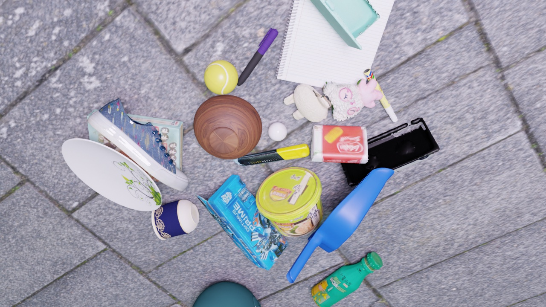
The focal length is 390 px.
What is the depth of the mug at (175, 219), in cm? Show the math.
Opposite edges: (152, 225), (198, 212)
Actual size: about 11.6 cm
Apparent size = sqrt((198 - 152)^2 + (225 - 212)^2) = 48 px
Depth = focal length * actual size / apparent size = 390 * 11.6 / 48 = 94.2 cm
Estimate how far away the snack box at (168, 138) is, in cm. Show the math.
Opposite edges: (88, 132), (183, 146)
Actual size: about 21.0 cm
Apparent size = sqrt((183 - 88)^2 + (146 - 132)^2) = 96 px
Depth = focal length * actual size / apparent size = 390 * 21.0 / 96 = 85.3 cm
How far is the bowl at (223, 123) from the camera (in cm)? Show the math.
Opposite edges: (193, 126), (262, 126)
Actual size: about 14.3 cm
Apparent size = 262 - 193 = 69 px
Depth = focal length * actual size / apparent size = 390 * 14.3 / 69 = 80.8 cm
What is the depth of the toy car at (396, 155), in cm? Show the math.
Opposite edges: (343, 170), (432, 134)
Actual size: about 20.3 cm
Apparent size = sqrt((432 - 343)^2 + (170 - 134)^2) = 96 px
Depth = focal length * actual size / apparent size = 390 * 20.3 / 96 = 82.5 cm
